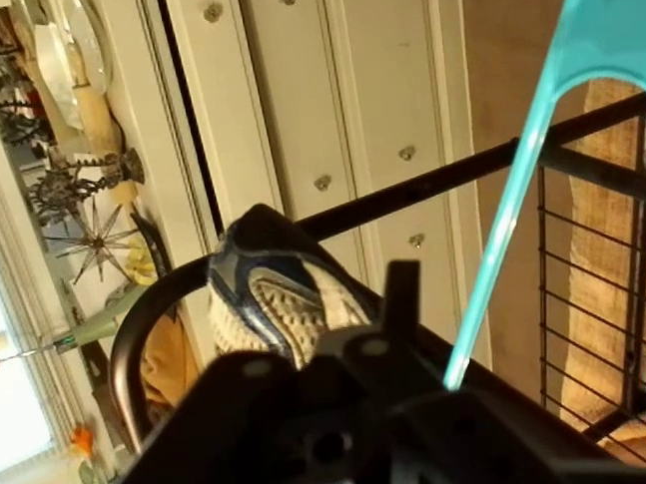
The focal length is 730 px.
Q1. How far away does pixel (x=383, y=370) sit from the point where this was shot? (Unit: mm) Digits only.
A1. 116

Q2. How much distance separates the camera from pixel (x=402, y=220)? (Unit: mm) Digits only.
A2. 1945

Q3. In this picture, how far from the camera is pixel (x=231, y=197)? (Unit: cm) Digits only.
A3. 167.3

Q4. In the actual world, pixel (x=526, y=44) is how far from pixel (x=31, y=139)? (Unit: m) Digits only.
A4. 1.525

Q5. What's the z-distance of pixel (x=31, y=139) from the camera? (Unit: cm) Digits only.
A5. 235.5

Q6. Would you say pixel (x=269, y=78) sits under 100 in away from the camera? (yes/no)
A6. Yes.

